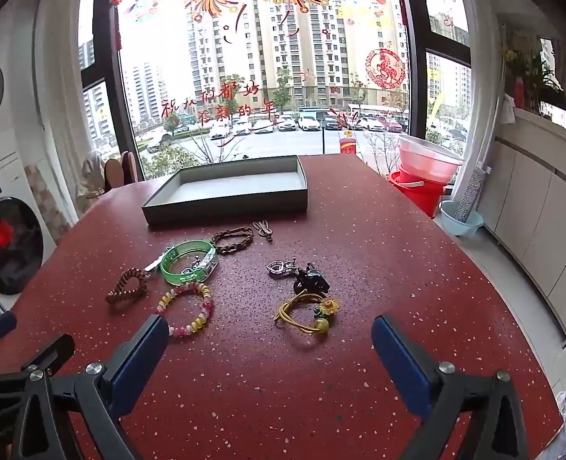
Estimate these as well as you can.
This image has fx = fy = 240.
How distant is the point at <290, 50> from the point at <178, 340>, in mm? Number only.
1349

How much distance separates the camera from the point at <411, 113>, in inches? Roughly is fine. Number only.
47

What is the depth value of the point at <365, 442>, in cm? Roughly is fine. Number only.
11

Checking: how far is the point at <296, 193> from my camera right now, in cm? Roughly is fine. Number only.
38

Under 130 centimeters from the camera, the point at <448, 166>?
Yes.

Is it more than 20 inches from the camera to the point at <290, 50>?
Yes.

